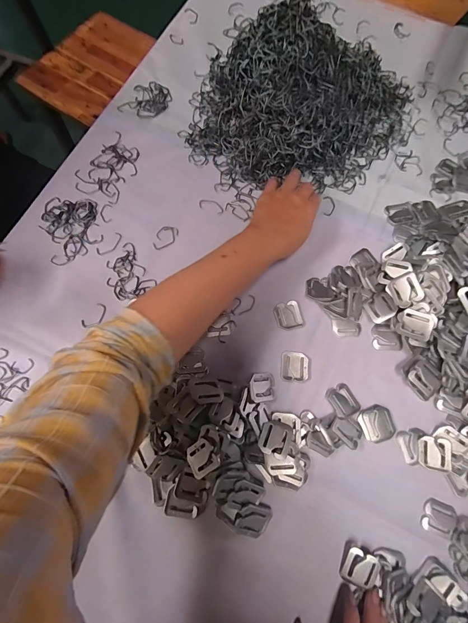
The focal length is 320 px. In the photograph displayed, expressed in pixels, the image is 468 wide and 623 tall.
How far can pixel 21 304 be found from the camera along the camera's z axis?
43.1 cm

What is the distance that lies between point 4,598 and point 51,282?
0.38 m

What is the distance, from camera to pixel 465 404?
0.40m

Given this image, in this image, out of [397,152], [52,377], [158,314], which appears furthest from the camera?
[397,152]

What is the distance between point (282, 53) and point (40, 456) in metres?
0.52

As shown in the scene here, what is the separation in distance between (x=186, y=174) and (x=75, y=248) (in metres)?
0.20

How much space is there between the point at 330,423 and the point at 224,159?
0.41 m

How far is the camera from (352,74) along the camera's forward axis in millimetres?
489

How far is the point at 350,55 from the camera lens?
1.587 ft

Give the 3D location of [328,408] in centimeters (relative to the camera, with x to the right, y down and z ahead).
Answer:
(12.0, 12.3, 40.1)

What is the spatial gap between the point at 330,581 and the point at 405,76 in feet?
2.48

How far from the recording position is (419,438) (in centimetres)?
39.5

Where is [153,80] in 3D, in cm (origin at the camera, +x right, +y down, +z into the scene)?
(-13.5, -38.7, 53.2)

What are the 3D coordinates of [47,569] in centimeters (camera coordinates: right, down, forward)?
(-8.9, 12.3, 15.1)

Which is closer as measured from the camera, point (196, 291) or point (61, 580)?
point (61, 580)

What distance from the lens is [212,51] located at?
55.6 centimetres

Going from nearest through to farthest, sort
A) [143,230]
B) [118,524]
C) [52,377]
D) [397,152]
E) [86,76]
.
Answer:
[52,377]
[118,524]
[143,230]
[397,152]
[86,76]

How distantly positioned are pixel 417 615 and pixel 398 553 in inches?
2.04

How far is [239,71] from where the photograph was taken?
44.5 centimetres

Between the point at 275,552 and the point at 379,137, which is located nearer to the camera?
the point at 275,552

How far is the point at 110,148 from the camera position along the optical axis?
49.8cm

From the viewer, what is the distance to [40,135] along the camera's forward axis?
1.45 metres

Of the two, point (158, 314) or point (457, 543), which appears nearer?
point (158, 314)
